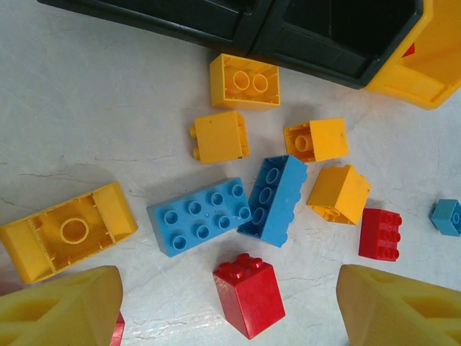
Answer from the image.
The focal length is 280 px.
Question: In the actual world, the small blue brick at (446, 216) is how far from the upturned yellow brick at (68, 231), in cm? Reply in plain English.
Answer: The upturned yellow brick at (68, 231) lies at a distance from the small blue brick at (446, 216) of about 38.3cm.

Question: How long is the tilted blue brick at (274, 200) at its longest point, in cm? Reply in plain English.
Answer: Physically, the tilted blue brick at (274, 200) is about 6.2cm in length.

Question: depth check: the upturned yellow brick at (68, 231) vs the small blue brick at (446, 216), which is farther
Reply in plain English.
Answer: Between the upturned yellow brick at (68, 231) and the small blue brick at (446, 216), the one lying at greater depth is the small blue brick.

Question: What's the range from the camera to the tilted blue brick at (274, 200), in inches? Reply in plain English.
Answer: Measured from the camera, the tilted blue brick at (274, 200) is 7.6in away.

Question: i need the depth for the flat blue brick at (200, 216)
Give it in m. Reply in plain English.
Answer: The distance from the camera to the flat blue brick at (200, 216) is 0.181m.

